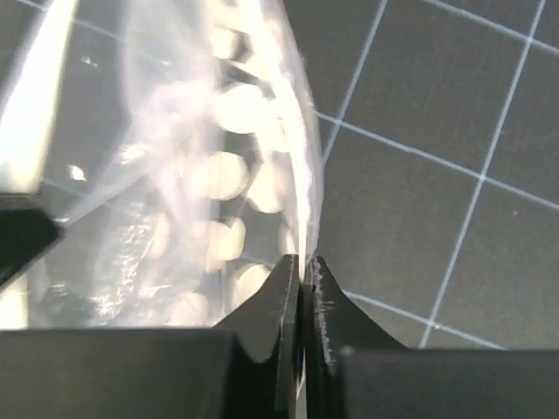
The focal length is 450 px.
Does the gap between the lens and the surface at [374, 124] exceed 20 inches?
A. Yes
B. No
B
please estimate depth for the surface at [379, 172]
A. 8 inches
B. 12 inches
B
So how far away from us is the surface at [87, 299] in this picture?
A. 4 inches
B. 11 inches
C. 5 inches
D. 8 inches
B
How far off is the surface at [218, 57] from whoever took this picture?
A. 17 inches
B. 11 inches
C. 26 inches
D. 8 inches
B
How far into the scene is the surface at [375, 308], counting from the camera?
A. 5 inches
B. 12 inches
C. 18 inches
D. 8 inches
B
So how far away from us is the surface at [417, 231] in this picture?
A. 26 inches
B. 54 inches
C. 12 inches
C
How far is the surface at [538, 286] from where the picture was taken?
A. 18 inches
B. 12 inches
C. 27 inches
B
